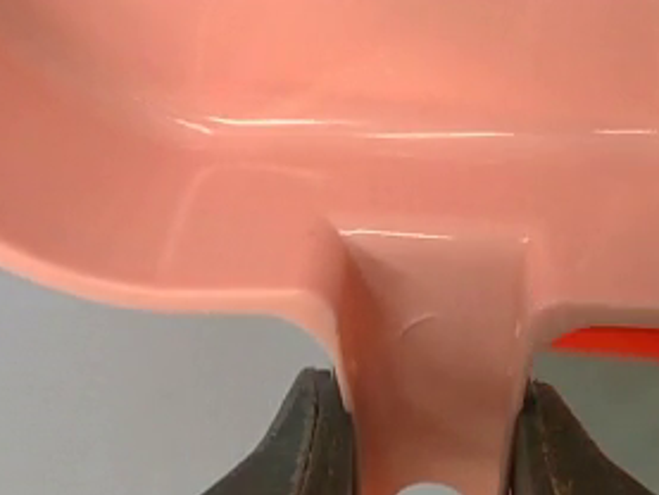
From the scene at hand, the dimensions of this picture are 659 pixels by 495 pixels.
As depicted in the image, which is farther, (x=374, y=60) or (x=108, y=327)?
(x=108, y=327)

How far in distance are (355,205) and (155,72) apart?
3.3 centimetres

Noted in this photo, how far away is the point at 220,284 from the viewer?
0.389 ft

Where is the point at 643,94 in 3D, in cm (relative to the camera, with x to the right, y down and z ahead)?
(4.2, -2.1, 12.1)

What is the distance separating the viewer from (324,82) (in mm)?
128

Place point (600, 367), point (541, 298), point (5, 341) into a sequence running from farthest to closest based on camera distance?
point (5, 341) → point (600, 367) → point (541, 298)

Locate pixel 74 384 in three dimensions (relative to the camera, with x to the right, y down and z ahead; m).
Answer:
(-0.160, 0.087, 0.618)

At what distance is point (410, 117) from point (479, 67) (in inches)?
0.48

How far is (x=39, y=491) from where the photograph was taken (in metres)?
0.569

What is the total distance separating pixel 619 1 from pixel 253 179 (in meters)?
0.054

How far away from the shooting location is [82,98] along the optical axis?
0.434 ft

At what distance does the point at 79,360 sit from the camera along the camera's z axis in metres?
0.628

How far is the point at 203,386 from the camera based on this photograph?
65.3 cm

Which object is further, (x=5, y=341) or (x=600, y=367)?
(x=5, y=341)

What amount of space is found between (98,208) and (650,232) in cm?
7.1

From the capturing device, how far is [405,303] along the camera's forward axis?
0.121 meters

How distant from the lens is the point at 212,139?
135 millimetres

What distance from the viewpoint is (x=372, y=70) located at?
0.414 ft

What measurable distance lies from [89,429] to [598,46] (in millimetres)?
537

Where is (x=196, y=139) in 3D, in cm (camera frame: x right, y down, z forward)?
(-1.8, -1.5, 13.5)

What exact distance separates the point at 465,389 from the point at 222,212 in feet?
0.131

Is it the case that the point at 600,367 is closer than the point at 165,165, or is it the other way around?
the point at 165,165

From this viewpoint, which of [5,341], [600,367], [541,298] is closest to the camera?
[541,298]
